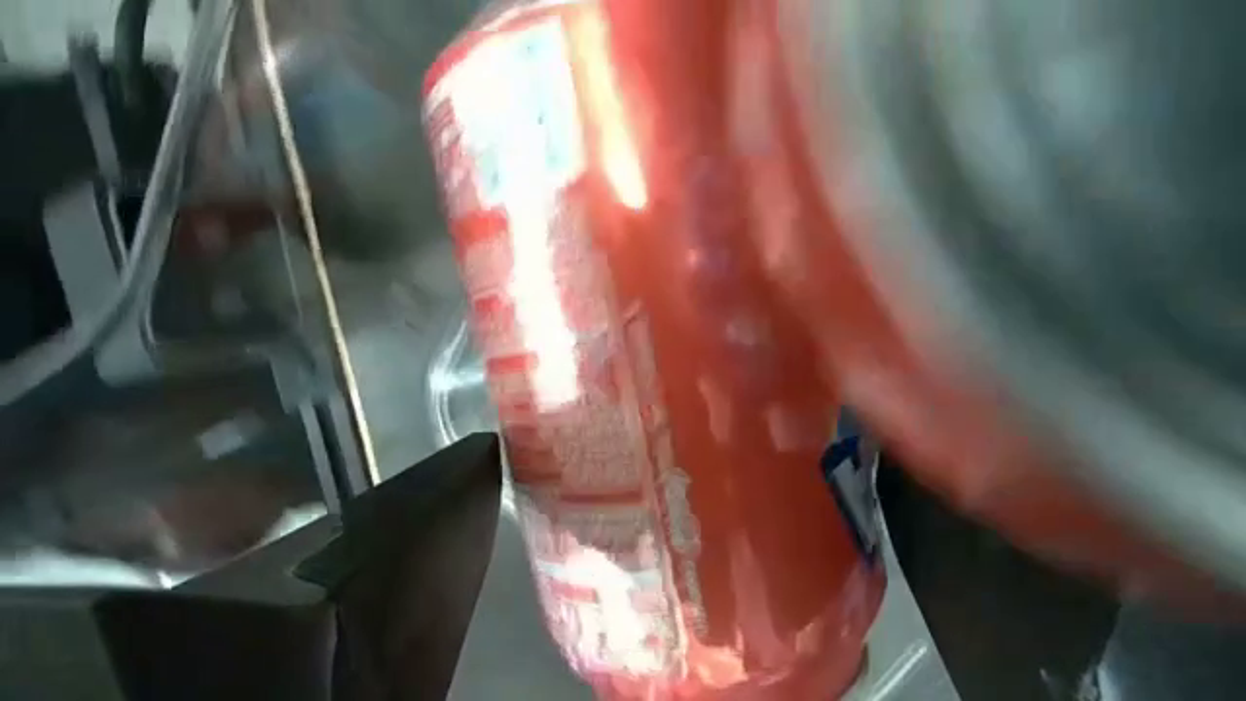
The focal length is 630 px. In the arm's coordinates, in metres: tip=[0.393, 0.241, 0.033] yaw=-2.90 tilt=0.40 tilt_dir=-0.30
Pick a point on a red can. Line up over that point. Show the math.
Red can: at (711, 581)
Where the gripper would land: (691, 459)
Offset right in the image ≈ 0.010 m
Offset up in the image ≈ -0.006 m
Image right, in the arm's axes = (cos(yaw), sin(yaw)) = (cos(-2.90), sin(-2.90)) = (-0.971, -0.239)
Image up, in the arm's axes = (-sin(yaw), cos(yaw)) = (0.239, -0.971)
Move = offset right × image right + offset up × image up = 0.010 × (-0.971, -0.239) + (-0.006) × (0.239, -0.971) = (-0.011, 0.003) m
New position = tip + move = (0.393, 0.241) + (-0.011, 0.003) = (0.382, 0.244) m
Length of the move = √((-0.011)² + 0.003²) = 0.011 m
Already lined up (within 0.02 m)? 0.011 < 0.02, so yes
